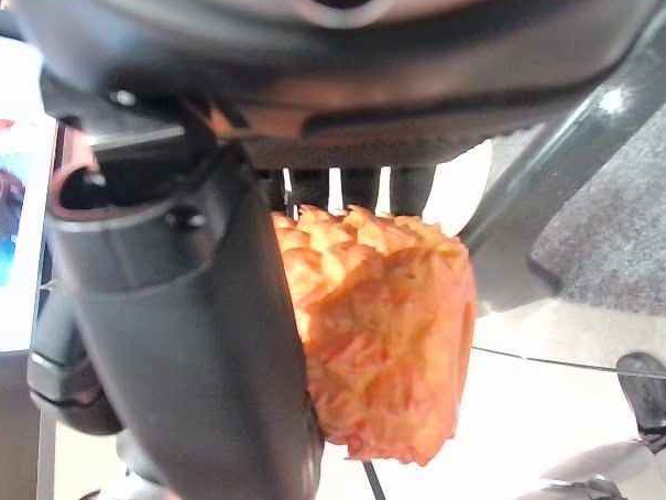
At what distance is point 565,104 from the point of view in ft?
0.192

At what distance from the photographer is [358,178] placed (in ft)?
0.390

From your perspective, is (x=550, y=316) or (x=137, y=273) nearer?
(x=137, y=273)

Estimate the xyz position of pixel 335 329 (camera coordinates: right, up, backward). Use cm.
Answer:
(0.1, -2.2, -9.1)

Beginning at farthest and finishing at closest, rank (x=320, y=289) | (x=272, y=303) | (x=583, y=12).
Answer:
1. (x=320, y=289)
2. (x=272, y=303)
3. (x=583, y=12)

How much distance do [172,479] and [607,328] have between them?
2.228 feet

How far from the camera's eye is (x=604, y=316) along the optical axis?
1.814 feet

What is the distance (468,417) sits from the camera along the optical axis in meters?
0.686

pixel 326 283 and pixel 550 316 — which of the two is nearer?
pixel 326 283

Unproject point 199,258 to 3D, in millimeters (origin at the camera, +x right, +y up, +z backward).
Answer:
(-21, -1, -52)

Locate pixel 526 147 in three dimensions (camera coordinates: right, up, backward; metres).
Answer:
(0.168, 0.089, -0.297)

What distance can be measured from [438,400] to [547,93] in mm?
80

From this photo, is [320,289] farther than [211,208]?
Yes

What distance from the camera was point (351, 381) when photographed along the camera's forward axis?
0.091 m

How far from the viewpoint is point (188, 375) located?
0.196ft

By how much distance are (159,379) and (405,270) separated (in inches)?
2.70

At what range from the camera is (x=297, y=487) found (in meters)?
0.085

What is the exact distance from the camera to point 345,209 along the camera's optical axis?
0.412ft

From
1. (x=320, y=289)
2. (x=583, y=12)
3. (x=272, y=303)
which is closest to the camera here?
(x=583, y=12)

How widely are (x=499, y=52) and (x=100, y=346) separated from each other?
7.7 centimetres

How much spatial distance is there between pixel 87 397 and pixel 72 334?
3.5cm

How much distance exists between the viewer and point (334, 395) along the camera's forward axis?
0.091 m

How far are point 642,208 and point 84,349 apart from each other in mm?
721
